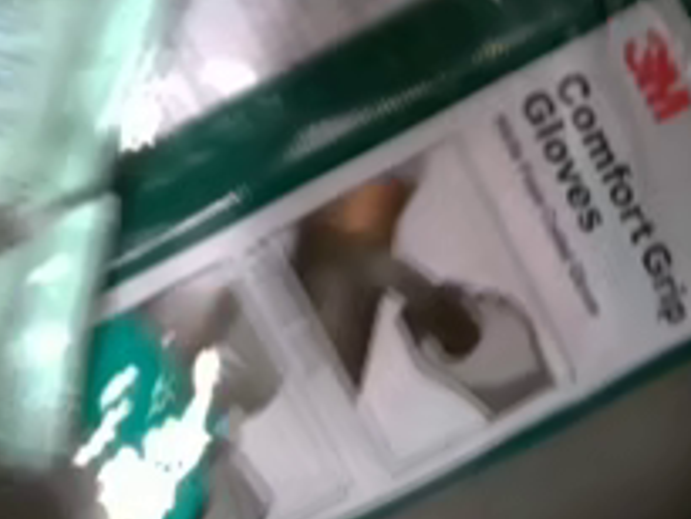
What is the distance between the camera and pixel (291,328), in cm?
around 19.9 centimeters
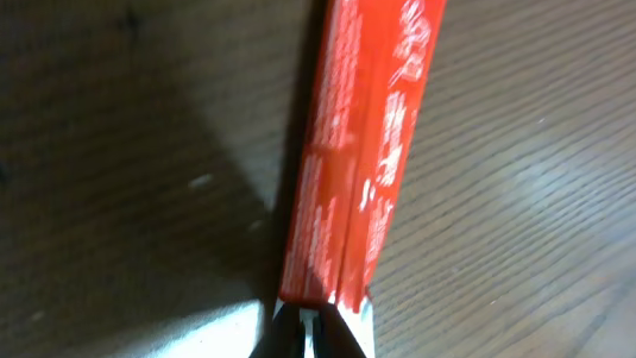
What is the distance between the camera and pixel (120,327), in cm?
around 8.7 centimeters
